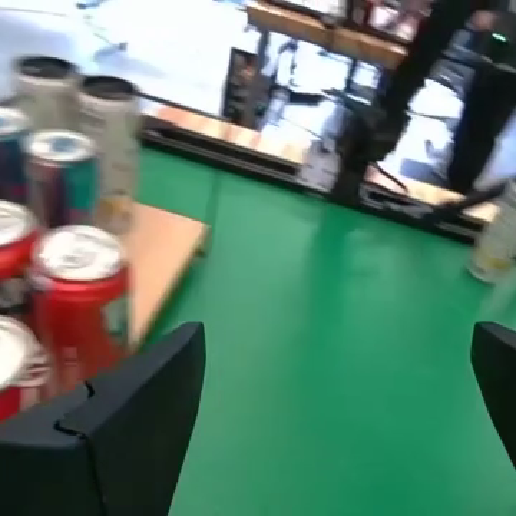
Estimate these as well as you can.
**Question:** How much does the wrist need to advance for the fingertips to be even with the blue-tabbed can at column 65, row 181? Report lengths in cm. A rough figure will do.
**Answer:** approximately 28 centimetres

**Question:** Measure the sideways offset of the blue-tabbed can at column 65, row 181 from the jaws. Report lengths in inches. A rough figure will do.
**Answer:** left 8 inches

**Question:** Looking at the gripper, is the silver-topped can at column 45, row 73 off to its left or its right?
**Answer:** left

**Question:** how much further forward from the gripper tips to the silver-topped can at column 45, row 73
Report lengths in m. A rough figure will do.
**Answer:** approximately 0.37 metres

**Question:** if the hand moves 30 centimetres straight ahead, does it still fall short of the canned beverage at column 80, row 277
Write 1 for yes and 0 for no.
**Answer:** 0

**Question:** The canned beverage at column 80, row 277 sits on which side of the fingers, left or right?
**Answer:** left

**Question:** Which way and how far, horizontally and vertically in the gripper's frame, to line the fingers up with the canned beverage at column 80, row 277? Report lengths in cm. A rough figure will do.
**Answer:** left 15 centimetres / down 5 centimetres

